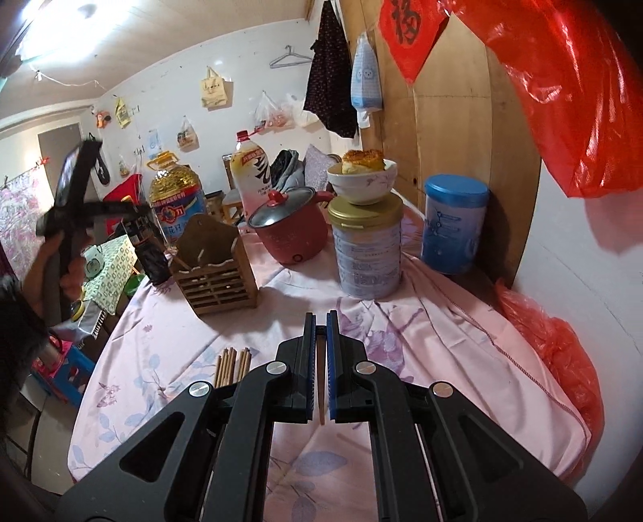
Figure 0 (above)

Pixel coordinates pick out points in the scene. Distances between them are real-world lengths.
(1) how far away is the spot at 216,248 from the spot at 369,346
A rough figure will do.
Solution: roughly 335 mm
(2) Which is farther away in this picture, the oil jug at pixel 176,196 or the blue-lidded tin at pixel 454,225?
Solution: the oil jug
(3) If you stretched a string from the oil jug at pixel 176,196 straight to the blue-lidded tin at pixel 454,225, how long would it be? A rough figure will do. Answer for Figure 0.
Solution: roughly 670 mm
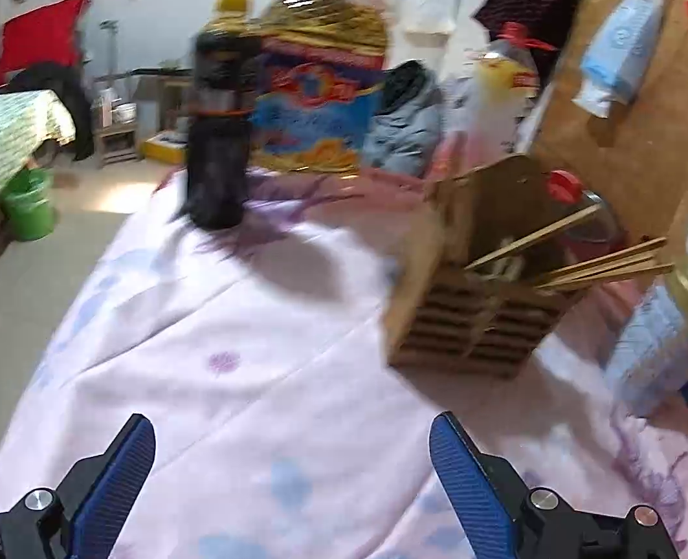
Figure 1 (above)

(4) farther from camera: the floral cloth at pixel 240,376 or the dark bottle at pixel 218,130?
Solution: the dark bottle
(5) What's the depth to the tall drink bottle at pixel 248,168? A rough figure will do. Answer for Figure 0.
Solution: roughly 588 mm
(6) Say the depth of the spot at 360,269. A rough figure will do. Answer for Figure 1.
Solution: roughly 446 mm
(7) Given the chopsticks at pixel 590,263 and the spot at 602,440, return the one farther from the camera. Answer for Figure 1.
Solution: the spot at 602,440
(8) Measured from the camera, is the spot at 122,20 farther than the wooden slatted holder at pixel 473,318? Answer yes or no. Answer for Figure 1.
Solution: yes
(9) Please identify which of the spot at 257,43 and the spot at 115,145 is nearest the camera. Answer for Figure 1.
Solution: the spot at 257,43
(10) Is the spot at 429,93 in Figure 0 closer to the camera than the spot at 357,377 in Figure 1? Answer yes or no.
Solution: no
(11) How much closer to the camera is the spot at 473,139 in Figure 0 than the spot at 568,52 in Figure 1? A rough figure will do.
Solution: 554 mm
